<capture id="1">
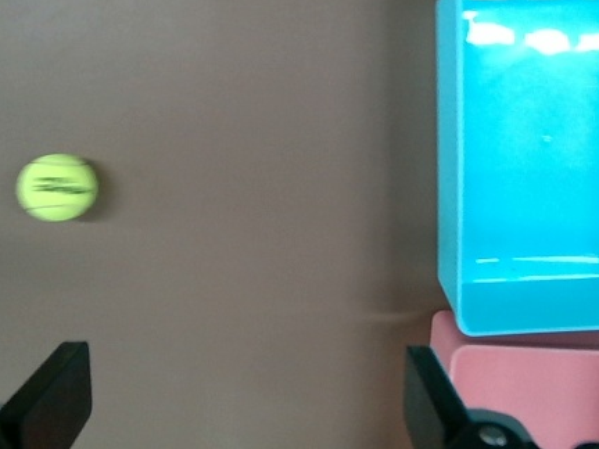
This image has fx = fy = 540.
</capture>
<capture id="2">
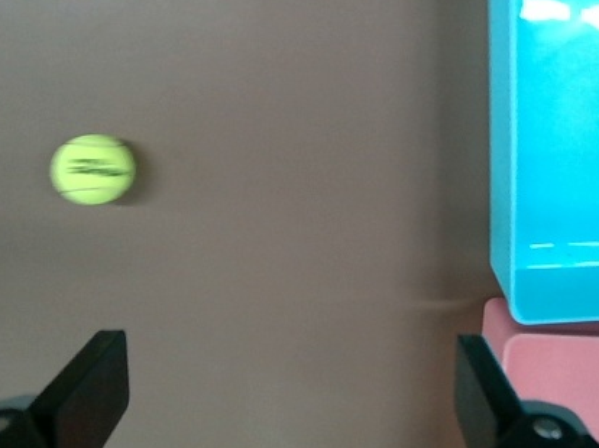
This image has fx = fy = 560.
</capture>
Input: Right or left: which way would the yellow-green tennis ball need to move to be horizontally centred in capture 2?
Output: right
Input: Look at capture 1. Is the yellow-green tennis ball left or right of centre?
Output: left
